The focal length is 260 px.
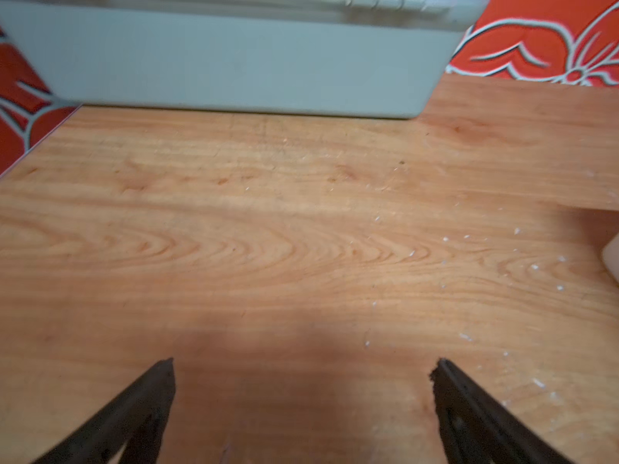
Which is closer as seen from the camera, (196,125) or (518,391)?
(518,391)

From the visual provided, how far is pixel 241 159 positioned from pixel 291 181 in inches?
2.08

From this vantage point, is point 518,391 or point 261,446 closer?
point 261,446

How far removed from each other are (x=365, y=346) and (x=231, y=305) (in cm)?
8.1

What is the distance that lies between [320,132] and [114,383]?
0.245 m

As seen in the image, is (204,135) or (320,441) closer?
(320,441)

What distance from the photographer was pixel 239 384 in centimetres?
13.2

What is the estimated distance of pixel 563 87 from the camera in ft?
1.307

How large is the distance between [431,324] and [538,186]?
0.633 ft

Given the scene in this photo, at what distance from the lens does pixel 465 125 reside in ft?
1.010

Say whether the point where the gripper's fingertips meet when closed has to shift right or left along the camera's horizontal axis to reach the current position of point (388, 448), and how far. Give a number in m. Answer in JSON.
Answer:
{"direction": "right", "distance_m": 0.040}

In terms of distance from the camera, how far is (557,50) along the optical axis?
39.3cm

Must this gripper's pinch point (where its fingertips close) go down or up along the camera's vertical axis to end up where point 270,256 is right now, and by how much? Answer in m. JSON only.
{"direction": "up", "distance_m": 0.032}

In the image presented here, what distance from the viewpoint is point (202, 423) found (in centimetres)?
12.1

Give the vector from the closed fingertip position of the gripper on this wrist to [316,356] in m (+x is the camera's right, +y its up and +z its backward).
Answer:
(0.007, -0.016, -0.048)

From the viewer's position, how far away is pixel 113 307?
5.76 inches

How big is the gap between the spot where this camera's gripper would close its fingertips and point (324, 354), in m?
0.052

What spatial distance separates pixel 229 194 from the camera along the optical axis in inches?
8.22

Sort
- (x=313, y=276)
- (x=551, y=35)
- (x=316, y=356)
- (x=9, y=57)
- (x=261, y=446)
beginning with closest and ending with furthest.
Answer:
(x=261, y=446) < (x=316, y=356) < (x=313, y=276) < (x=9, y=57) < (x=551, y=35)

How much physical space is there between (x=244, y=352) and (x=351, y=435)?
64 mm

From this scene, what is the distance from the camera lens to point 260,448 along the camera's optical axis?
118 millimetres

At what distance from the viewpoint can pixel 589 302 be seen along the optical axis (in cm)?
18.2

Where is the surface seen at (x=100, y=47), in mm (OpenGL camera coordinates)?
(-172, 141, -202)

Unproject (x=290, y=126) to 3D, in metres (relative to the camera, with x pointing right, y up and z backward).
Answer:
(-0.020, 0.105, -0.272)

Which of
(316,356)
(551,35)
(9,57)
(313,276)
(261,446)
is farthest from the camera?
(551,35)

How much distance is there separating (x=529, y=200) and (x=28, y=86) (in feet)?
1.614

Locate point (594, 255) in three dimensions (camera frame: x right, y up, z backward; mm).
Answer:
(217, -16, -207)
